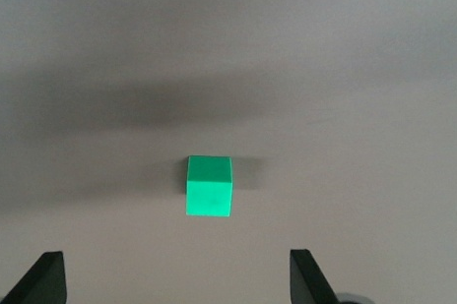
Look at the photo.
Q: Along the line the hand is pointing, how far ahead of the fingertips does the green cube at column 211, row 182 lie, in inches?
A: 5.3
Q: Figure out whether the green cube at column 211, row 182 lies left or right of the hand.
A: right
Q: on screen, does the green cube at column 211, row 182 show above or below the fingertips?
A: above
